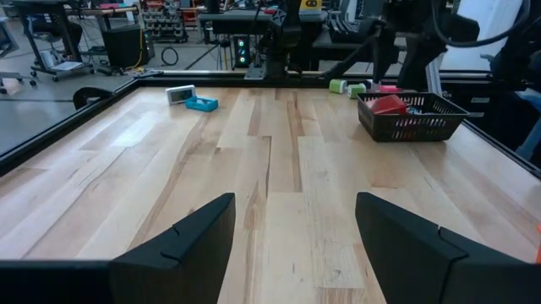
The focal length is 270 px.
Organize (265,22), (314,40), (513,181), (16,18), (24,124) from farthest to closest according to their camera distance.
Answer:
(16,18), (24,124), (314,40), (265,22), (513,181)

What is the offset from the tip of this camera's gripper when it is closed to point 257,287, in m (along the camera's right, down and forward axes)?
(-0.022, 0.087, 0.108)

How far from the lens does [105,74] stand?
3420mm

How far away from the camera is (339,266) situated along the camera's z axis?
234 millimetres

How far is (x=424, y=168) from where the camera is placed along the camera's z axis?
14.85 inches

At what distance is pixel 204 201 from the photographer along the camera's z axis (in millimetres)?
311

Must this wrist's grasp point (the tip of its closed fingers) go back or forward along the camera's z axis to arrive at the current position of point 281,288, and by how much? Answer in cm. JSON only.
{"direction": "forward", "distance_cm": 10.7}

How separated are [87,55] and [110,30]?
56.3 cm

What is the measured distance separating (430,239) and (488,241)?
270 mm

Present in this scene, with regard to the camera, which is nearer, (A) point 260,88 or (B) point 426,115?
(B) point 426,115

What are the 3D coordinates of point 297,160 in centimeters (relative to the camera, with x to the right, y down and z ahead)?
(3.5, 0.8, 39.4)

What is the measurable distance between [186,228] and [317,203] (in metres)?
0.249

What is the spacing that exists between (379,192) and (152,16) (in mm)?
4324

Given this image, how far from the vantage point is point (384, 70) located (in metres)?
0.468

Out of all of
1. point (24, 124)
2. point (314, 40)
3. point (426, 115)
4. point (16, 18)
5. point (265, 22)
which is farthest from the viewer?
point (16, 18)

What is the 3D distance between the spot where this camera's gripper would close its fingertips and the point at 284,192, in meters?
0.217

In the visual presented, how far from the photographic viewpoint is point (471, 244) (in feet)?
0.212

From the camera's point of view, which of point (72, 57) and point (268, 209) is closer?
point (268, 209)

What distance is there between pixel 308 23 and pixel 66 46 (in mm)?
3630

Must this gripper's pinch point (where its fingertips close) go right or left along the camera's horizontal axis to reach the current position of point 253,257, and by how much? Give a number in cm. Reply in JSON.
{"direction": "left", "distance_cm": 2.8}

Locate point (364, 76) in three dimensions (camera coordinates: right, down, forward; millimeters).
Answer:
(248, -212, 737)

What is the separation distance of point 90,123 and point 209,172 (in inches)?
11.56

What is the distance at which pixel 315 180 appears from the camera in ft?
1.150

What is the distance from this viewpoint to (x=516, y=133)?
71.3 cm

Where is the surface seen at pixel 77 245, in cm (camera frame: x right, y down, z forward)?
(-18.2, 8.4, 25.1)

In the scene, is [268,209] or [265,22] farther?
[265,22]

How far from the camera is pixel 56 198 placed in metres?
0.311
